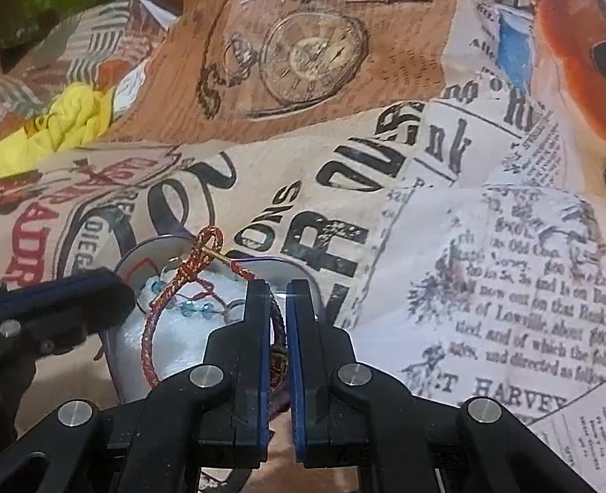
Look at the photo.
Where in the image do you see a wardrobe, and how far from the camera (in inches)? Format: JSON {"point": null, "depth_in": null}
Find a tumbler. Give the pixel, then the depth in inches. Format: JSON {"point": null, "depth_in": null}
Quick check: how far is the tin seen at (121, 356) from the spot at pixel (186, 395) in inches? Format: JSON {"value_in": 4.5}
